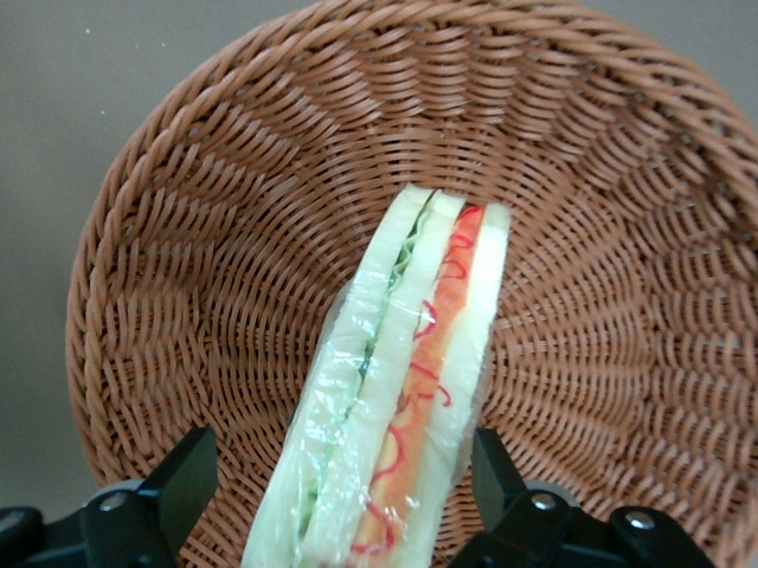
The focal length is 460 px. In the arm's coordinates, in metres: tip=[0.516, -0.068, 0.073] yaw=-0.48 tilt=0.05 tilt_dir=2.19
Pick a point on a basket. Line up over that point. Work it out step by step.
Basket: at (241, 206)
Where the gripper would land: (348, 437)
Offset right in the image ~ -0.054 m
Offset up in the image ~ 0.084 m
Image right, in the arm's axes = (cos(yaw), sin(yaw)) = (cos(-0.48), sin(-0.48)) = (0.887, -0.462)
Image up, in the arm's axes = (-sin(yaw), cos(yaw)) = (0.462, 0.887)
Move = offset right * image right + offset up * image up = -0.054 * (0.887, -0.462) + 0.084 * (0.462, 0.887) = (-0.009, 0.099) m
Goal = tip + move = (0.516, -0.068) + (-0.009, 0.099) = (0.507, 0.031) m
Length of the move = sqrt((-0.009)**2 + 0.099**2) = 0.099 m
Lined up before the move (within 0.02 m)? 0.099 >= 0.02, so no
